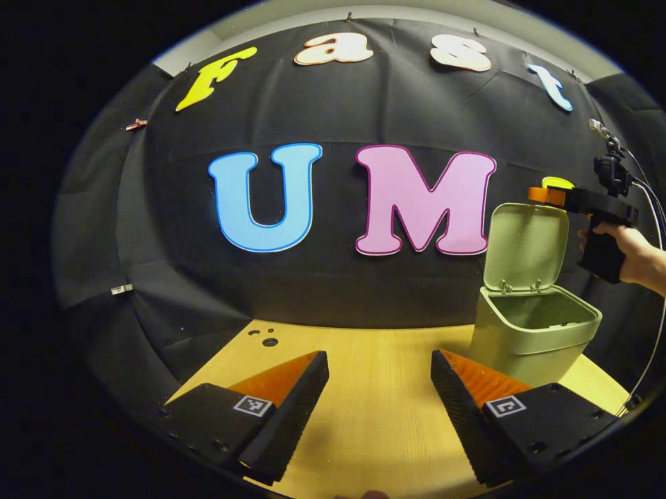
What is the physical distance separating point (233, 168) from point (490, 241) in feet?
2.115

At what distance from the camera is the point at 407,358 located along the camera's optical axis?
0.512 m

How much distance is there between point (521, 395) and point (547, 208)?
18.24 inches

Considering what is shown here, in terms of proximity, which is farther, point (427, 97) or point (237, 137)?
point (237, 137)

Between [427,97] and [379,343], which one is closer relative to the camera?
[427,97]

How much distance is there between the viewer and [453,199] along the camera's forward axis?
0.474 meters

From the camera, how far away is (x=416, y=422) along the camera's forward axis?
0.936 feet

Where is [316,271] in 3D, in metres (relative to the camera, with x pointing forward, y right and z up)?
(0.590, -0.045, -0.066)

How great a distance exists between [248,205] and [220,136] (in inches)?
10.58

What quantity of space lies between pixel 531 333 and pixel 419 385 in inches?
12.99

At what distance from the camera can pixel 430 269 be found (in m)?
0.544

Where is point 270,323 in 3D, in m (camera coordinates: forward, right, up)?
(0.755, -0.240, -0.301)

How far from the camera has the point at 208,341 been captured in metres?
0.676

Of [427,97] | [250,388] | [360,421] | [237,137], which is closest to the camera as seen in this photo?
[250,388]

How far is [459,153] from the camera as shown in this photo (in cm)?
43.6

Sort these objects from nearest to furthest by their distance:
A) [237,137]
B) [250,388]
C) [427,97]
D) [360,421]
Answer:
[250,388] < [360,421] < [427,97] < [237,137]

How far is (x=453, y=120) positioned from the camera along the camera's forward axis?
1.343 ft

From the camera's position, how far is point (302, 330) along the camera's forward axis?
70.3cm

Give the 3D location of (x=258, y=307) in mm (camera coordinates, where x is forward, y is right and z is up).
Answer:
(680, -251, -209)

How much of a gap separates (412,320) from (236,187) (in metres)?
0.662

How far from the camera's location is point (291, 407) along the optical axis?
7.6cm

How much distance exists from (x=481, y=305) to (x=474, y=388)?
1.081 feet

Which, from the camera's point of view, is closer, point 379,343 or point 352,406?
point 352,406
